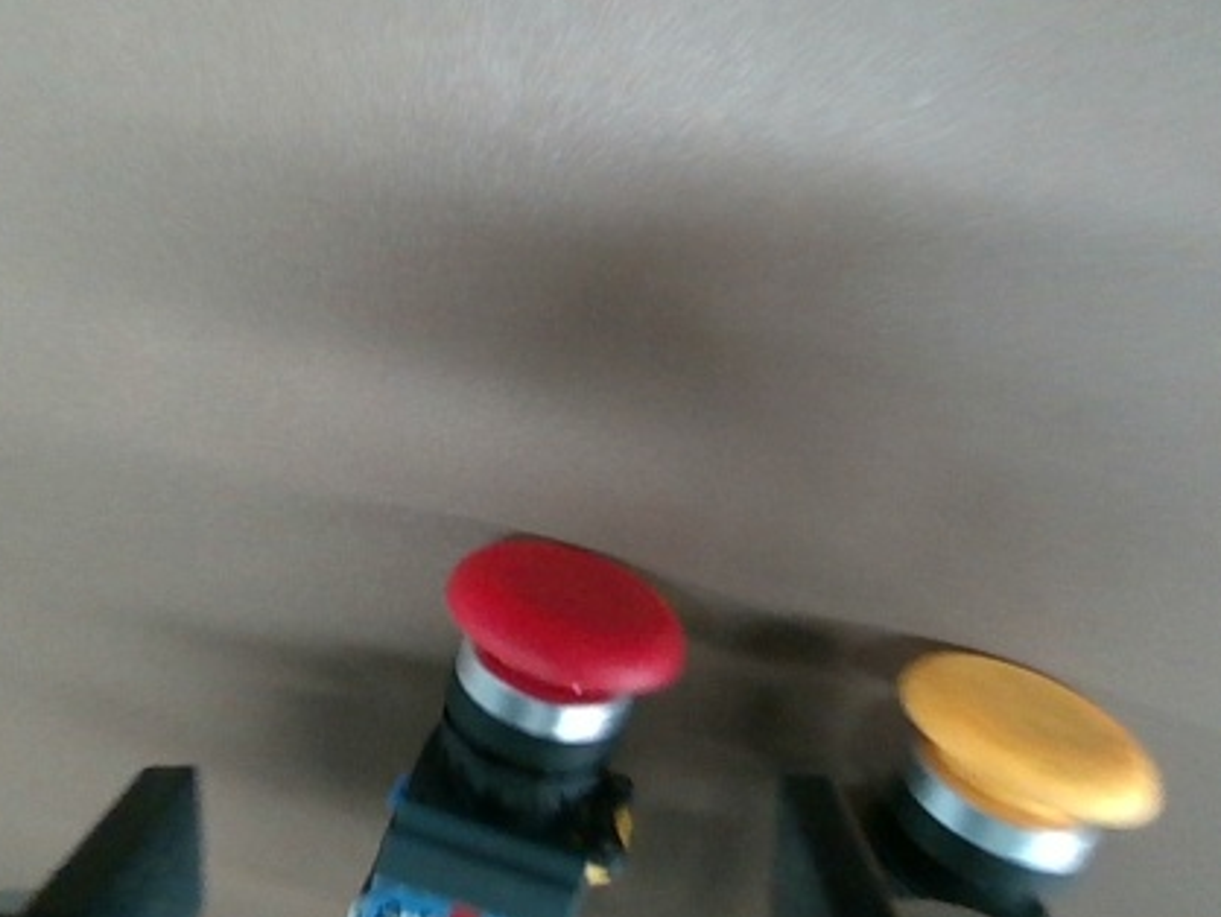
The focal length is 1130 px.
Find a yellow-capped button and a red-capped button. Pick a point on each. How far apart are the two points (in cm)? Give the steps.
Yellow-capped button: pixel (1017, 775), depth ≈ 16.7 cm
Red-capped button: pixel (515, 825), depth ≈ 17.7 cm
Gap in the image plane ≈ 7.6 cm
Depth gap = 17.7 − 16.7 = 1.0 cm
Straight-line distance = √(gap in the image plane² + depth gap²) = √(7.6² + 1.0²) = 7.7 cm
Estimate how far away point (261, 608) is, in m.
0.204
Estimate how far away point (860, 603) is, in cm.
19.1
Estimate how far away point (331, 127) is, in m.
0.185
